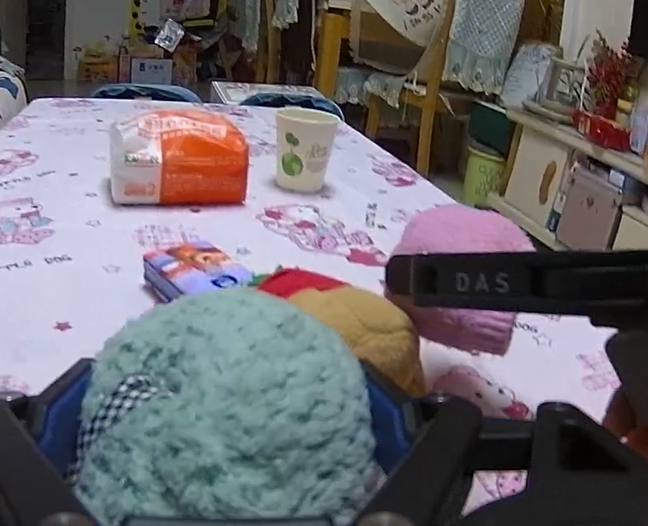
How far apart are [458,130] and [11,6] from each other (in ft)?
10.91

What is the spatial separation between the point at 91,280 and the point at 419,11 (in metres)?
1.66

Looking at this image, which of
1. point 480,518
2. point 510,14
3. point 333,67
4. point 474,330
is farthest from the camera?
point 333,67

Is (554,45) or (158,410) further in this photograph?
(554,45)

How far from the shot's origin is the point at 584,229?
1338 millimetres

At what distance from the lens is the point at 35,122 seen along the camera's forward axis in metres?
0.64

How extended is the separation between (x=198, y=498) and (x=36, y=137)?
1.998 feet

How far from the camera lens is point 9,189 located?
16.59 inches

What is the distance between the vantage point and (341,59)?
200.3 cm

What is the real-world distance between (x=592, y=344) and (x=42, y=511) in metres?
0.36

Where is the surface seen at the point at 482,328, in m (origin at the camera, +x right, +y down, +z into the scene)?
(0.063, 0.026, 0.209)

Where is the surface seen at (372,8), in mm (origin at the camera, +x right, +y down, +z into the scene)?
(192, -862, 1719)

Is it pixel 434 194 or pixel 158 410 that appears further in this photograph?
pixel 434 194

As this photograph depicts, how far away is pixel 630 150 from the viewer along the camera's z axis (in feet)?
4.12

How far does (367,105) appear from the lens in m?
2.08

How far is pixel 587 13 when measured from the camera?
1.51 m

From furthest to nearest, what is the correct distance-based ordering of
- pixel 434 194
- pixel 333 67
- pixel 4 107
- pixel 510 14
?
pixel 333 67 > pixel 510 14 > pixel 4 107 > pixel 434 194

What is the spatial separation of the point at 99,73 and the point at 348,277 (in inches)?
138.01

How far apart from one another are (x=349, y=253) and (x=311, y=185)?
5.35 inches

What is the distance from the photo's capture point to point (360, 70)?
2013 mm

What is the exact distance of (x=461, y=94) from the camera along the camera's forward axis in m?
1.82

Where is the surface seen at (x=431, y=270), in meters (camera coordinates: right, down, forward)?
(0.034, 0.002, 0.168)

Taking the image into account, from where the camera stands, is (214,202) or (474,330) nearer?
(474,330)
